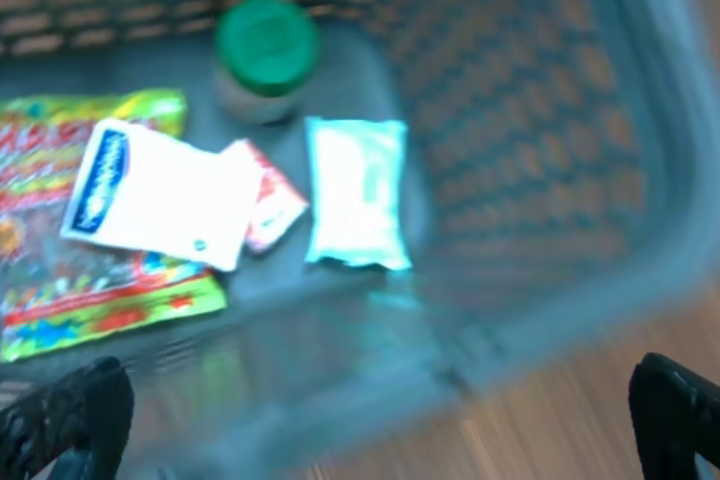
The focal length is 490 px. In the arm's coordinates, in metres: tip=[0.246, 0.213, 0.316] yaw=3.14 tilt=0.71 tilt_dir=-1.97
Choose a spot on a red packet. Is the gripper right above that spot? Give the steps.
Red packet: pixel (281, 203)
Where the gripper would land: (266, 326)
Error right in the picture ~ 0.011 m
Error up in the picture ~ 0.089 m
Picture right, in the arm's axes = (cos(yaw), sin(yaw)) = (cos(3.14), sin(3.14)) = (-1.000, 0.002)
Picture up, in the arm's axes = (-sin(yaw), cos(yaw)) = (-0.002, -1.000)
Move = error right * picture right + error up * picture up = 0.011 * (-1.000, 0.002) + 0.089 * (-0.002, -1.000) = (-0.011, -0.089) m
Goal = tip + move = (0.246, 0.213) + (-0.011, -0.089) = (0.235, 0.124) m
Distance to move = sqrt((-0.011)**2 + (-0.089)**2) = 0.090 m
Lined up (within 0.02 m)? 0.090 >= 0.02, so no
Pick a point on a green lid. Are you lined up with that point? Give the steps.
Green lid: pixel (267, 38)
Where the gripper would land: (266, 326)
Error right in the picture ~ -0.010 m
Error up in the picture ~ 0.193 m
Picture right, in the arm's axes = (cos(yaw), sin(yaw)) = (cos(3.14), sin(3.14)) = (-1.000, 0.002)
Picture up, in the arm's axes = (-sin(yaw), cos(yaw)) = (-0.002, -1.000)
Move = error right * picture right + error up * picture up = -0.010 * (-1.000, 0.002) + 0.193 * (-0.002, -1.000) = (0.010, -0.193) m
Goal = tip + move = (0.246, 0.213) + (0.010, -0.193) = (0.256, 0.020) m
Distance to move = sqrt(0.010**2 + (-0.193)**2) = 0.193 m
Lined up (within 0.02 m)? 0.193 >= 0.02, so no
